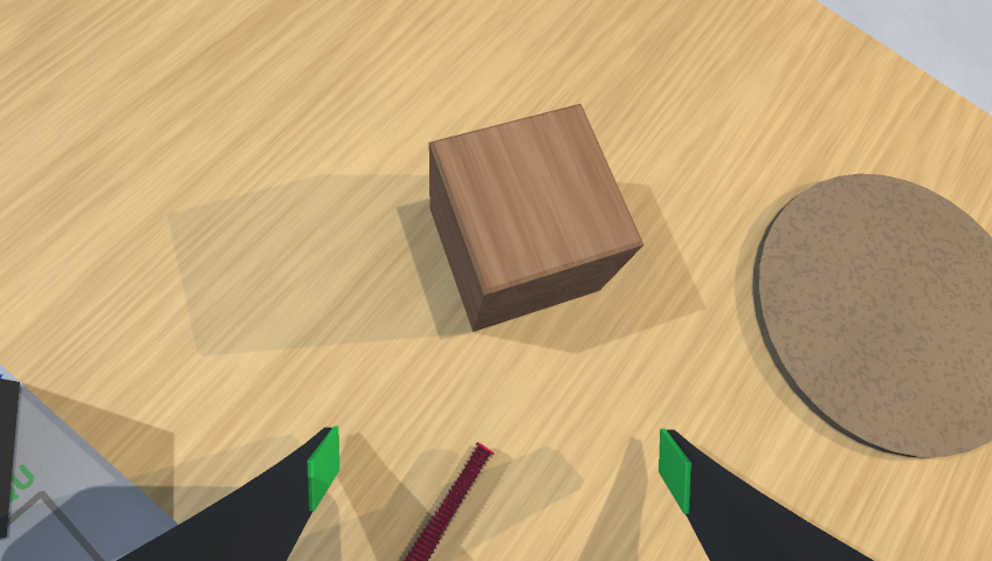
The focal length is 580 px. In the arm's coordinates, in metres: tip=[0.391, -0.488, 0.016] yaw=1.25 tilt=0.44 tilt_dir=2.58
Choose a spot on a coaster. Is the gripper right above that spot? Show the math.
Coaster: pixel (881, 313)
Where the gripper would land: (495, 449)
Error right in the image ≈ 0.124 m
Error up in the image ≈ 0.042 m
Image right, in the arm's axes = (cos(yaw), sin(yaw)) = (cos(1.25), sin(1.25)) = (0.315, 0.949)
Image up, in the arm's axes = (-sin(yaw), cos(yaw)) = (-0.949, 0.315)
Move = error right × image right + error up × image up = 0.124 × (0.315, 0.949) + 0.042 × (-0.949, 0.315) = (-0.001, 0.131) m
Target = tip + move = (0.391, -0.488) + (-0.001, 0.131) = (0.390, -0.357) m
Distance to move = √((-0.001)² + 0.131²) = 0.131 m
Lined up (within 0.02 m)? 0.131 ≥ 0.02, so no
